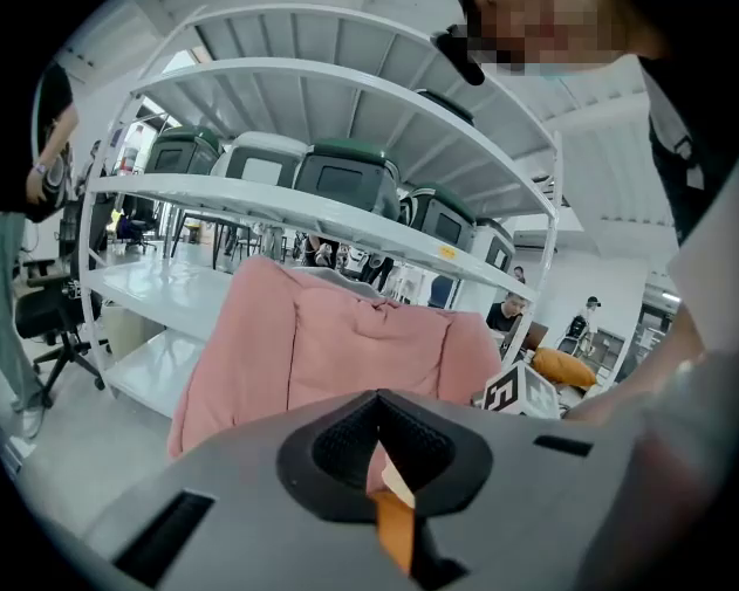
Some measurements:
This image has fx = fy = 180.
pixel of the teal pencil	No teal pencil in view.
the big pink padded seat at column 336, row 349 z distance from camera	32 centimetres.
